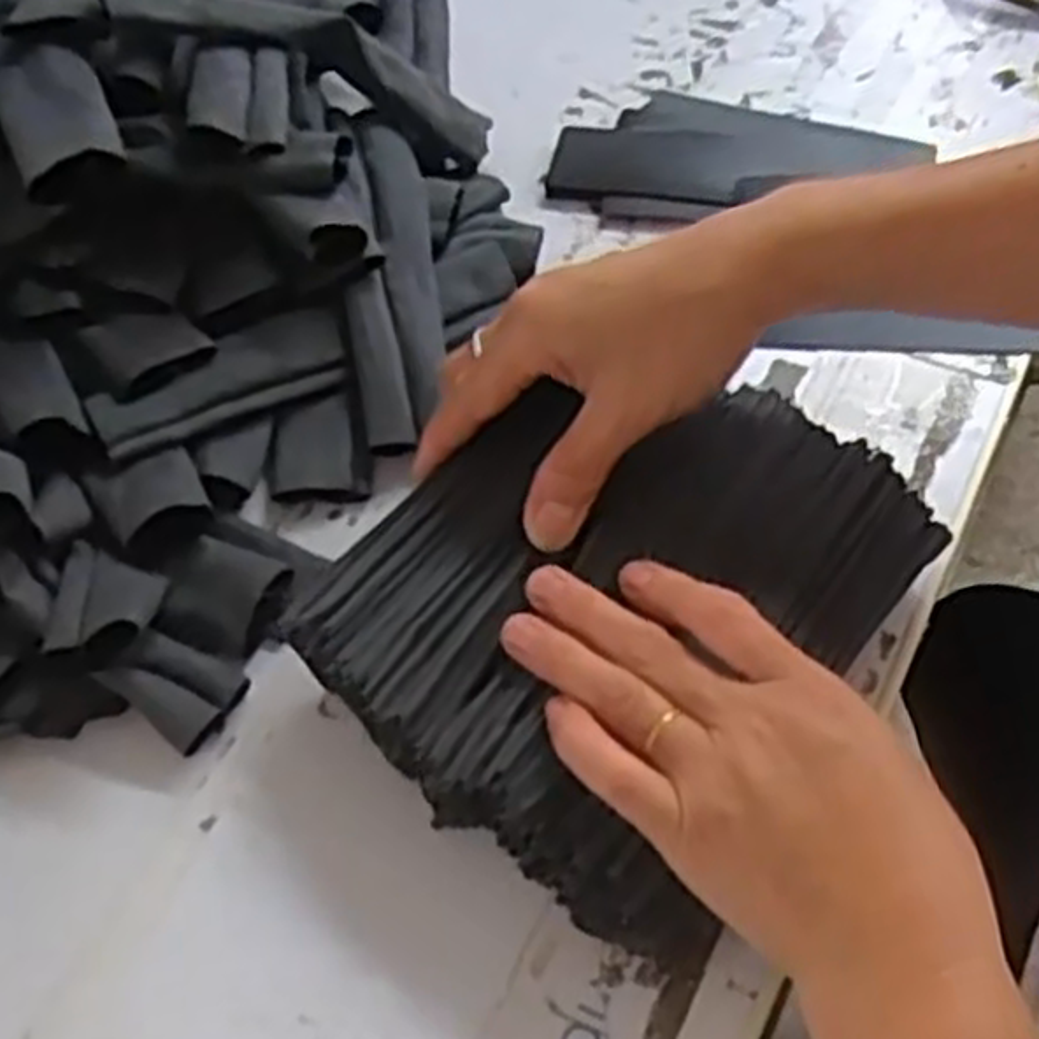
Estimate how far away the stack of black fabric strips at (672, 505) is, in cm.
44.9
